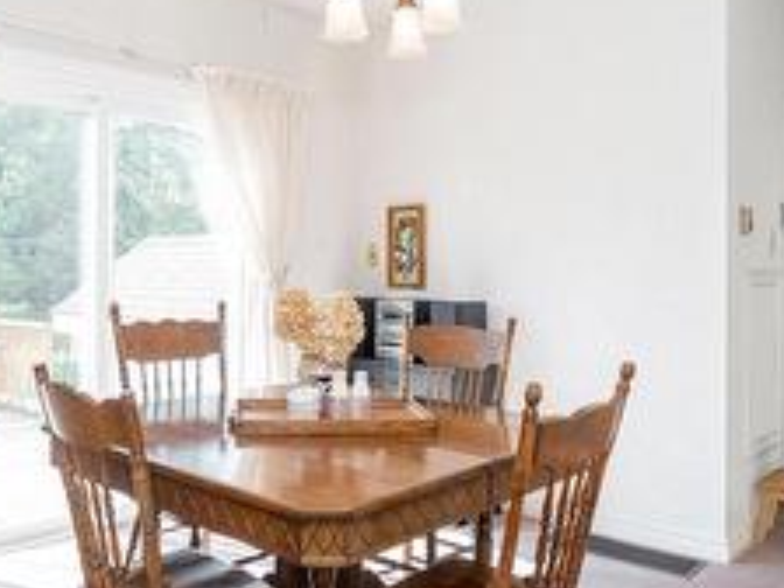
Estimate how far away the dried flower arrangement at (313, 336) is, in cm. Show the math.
Edge pixels: (275, 330), (365, 330)
True span ≈ 25.3 cm
Span in the image = 365 - 275 = 90 px
Focal length ≈ 850 px
Distance from the camera = focal length * true span / span in the image = 850 * 25.3 / 90 = 238.9 cm
